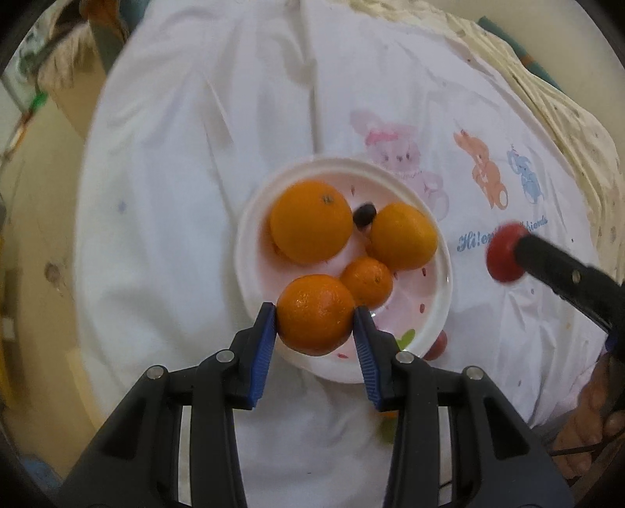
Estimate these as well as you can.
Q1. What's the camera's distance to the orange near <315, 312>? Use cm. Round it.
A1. 11

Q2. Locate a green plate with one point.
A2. Green plate not visible

